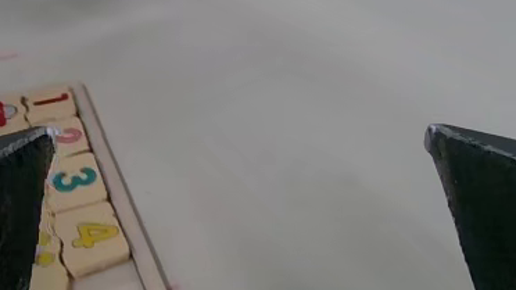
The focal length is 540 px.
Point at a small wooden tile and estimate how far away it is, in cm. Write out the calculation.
Position in the image: (95, 243)
Opposite edges: (63, 247), (122, 229)
Size in the image = √((122 − 63)² + (247 − 229)²) = 62 px
Real size ≈ 2.6 cm
Depth = focal length × real size / size in the image = 540 × 2.6 / 62 = 22.6 cm
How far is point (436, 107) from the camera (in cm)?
31.9
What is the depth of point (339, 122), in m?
0.308
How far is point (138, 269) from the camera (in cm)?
22.6
